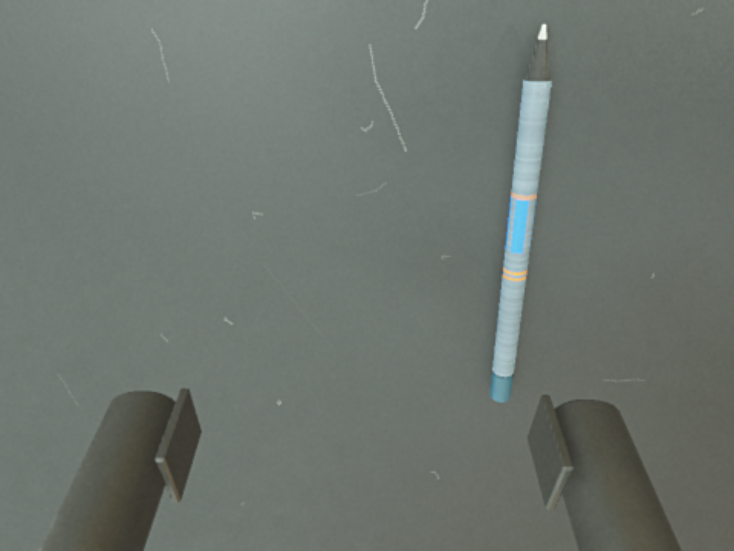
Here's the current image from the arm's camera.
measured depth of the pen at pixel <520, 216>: 6.6 inches.
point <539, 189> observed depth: 6.7 inches.
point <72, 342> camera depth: 9.4 inches.
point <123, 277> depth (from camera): 8.5 inches.
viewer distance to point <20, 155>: 7.8 inches.
